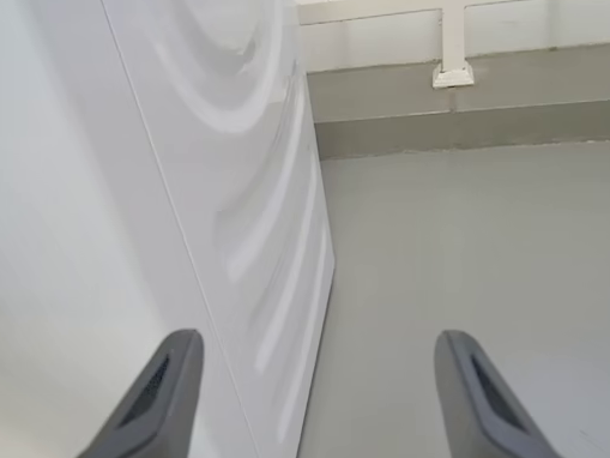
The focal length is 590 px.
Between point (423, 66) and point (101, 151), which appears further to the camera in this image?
point (423, 66)

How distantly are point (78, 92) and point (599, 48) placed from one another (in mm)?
1206

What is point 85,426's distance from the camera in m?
0.380

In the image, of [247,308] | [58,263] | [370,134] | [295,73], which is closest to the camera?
[58,263]

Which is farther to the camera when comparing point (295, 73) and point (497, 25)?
point (497, 25)

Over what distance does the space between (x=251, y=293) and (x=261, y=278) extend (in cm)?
3.1

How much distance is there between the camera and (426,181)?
3.403 ft

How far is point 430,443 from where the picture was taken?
587 millimetres

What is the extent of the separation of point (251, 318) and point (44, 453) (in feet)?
0.595

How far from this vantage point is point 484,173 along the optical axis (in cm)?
102.7

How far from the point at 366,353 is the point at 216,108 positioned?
401mm

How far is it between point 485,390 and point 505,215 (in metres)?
0.864

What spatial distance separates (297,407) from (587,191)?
60.8 centimetres

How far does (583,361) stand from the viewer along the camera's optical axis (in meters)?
0.647

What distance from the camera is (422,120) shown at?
3.594ft

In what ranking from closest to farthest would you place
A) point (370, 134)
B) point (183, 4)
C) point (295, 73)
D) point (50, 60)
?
1. point (50, 60)
2. point (183, 4)
3. point (295, 73)
4. point (370, 134)

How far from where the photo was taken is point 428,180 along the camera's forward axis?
1.036m

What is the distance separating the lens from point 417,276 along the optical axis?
821 mm

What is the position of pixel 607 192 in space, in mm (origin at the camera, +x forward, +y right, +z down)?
(919, 464, -55)

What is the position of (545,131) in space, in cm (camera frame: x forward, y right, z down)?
(106.0, 42.0, -16.9)

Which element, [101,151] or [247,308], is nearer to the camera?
[101,151]

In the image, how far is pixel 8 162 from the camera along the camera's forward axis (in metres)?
0.269

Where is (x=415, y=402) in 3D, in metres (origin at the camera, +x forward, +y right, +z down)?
(0.634, 0.121, 0.192)
